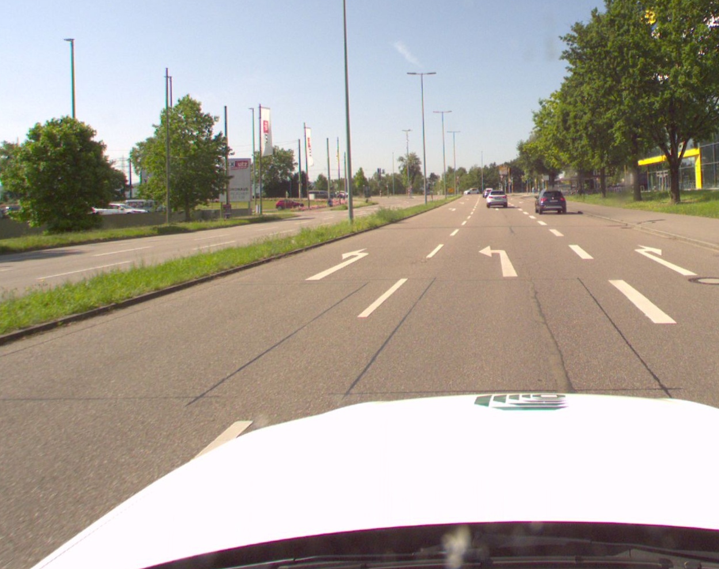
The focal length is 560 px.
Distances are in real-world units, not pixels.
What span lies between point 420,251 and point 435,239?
10.8ft

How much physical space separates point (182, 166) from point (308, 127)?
31.4m

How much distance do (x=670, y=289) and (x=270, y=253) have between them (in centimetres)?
924

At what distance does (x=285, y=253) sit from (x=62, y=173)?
26.2m

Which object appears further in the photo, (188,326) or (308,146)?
(308,146)

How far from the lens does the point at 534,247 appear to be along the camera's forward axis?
13.9 metres

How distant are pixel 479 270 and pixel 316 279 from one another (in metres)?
2.87

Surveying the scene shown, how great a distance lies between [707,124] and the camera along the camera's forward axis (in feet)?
105

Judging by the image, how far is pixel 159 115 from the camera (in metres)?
49.0

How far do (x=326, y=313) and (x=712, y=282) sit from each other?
5811mm

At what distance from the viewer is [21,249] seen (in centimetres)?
2632

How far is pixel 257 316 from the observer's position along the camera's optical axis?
7571mm

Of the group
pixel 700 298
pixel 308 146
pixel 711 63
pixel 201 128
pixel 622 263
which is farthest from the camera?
pixel 308 146

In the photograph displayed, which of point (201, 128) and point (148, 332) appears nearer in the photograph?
point (148, 332)

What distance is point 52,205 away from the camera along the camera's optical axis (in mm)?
36614

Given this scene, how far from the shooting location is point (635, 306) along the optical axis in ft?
21.3

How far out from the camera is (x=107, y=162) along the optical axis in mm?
36868

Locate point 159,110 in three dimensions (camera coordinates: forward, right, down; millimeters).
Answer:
(48989, -15387, -13941)

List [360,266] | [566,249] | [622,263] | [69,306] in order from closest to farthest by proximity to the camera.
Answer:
[69,306]
[622,263]
[360,266]
[566,249]

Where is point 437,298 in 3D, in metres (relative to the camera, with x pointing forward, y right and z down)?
(7.81, 1.10, 0.21)

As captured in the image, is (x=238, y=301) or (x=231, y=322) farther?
(x=238, y=301)

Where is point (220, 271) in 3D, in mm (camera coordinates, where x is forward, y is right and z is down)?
(11632, -2432, -319)

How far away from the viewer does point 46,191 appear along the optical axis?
38.0 meters
